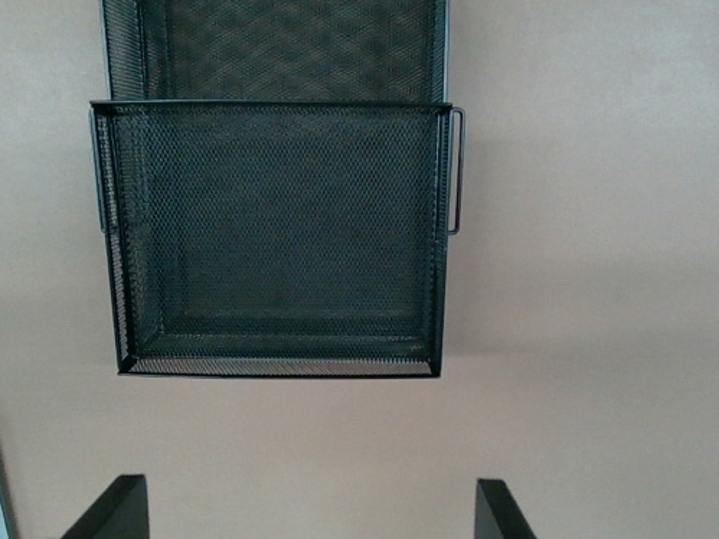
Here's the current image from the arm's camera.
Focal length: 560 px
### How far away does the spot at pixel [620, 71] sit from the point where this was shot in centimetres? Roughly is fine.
About 52cm

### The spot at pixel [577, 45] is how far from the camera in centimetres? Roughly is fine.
About 51cm

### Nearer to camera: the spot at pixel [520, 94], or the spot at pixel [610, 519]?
The spot at pixel [520, 94]

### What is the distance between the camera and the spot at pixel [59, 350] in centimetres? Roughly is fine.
About 57cm

